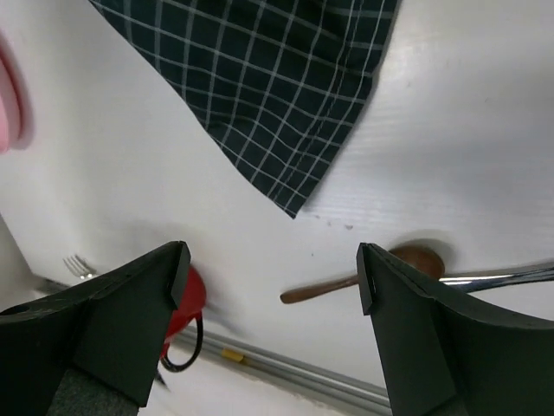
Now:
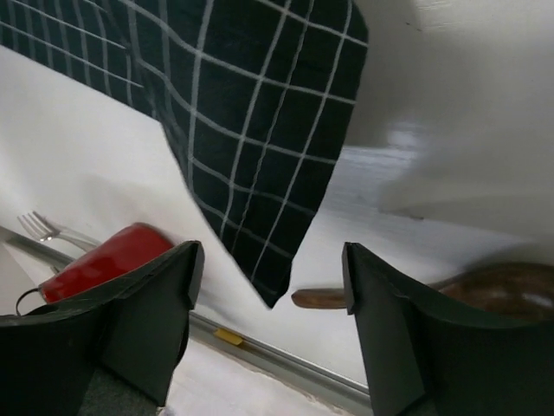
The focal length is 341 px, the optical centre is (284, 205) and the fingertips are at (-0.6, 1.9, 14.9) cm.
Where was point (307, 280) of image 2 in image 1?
[293, 281]
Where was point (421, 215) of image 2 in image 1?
[351, 224]
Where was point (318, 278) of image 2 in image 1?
[306, 277]
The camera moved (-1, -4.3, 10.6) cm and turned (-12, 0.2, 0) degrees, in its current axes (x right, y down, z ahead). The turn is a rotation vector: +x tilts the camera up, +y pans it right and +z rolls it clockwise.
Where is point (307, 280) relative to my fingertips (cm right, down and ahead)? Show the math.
Same point in image 1: (293, 281)
Lens distortion: small
With the camera's turn undone = (293, 281) rotated by (12, -0.2, 0) degrees = (292, 208)
Shift in y = 208 - 280 = -72 px
Pixels from centre = 208 - 205 = 3 px
Depth = (focal length · move down - pixels from centre · move ahead) / shift = (341 · (-4.3) - 3 · 10.6) / (-72) = (-1466.3 - 31.8) / (-72) = -1498.1 / (-72) = 20.8 cm
Right of the camera = (x - centre x) · depth / focal length = (307 - 284) · 20.8 / 341 = 1.4 cm
Down from the camera = (y - centre y) · depth / focal length = (280 - 205) · 20.8 / 341 = 4.6 cm
Offset = (right, down, depth) - fingertips = (1.4, 4.6, 20.8) - (-0.6, 1.9, 14.9) = (2.0, 2.7, 5.9) cm
Is that point where the fingertips would close? no
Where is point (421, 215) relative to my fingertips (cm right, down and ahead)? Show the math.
Same point in image 1: (351, 224)
Lens distortion: small
With the camera's turn undone = (351, 224) rotated by (12, -0.2, 0) degrees = (350, 152)
Shift in x = 350 - 421 = -71 px
Pixels from centre = 350 - 284 = 66 px
Depth = (focal length · move right - pixels from centre · move ahead) / shift = (341 · (-1) - 66 · 10.6) / (-71) = (-341 - 699.6) / (-71) = -1040.6 / (-71) = 14.7 cm
Right of the camera = (x - centre x) · depth / focal length = (421 - 284) · 14.7 / 341 = 5.9 cm
Down from the camera = (y - centre y) · depth / focal length = (215 - 205) · 14.7 / 341 = 0.4 cm
Offset = (right, down, depth) - fingertips = (5.9, 0.4, 14.7) - (-0.6, 1.9, 14.9) = (6.5, -1.5, -0.2) cm
Is that point where the fingertips would close? no
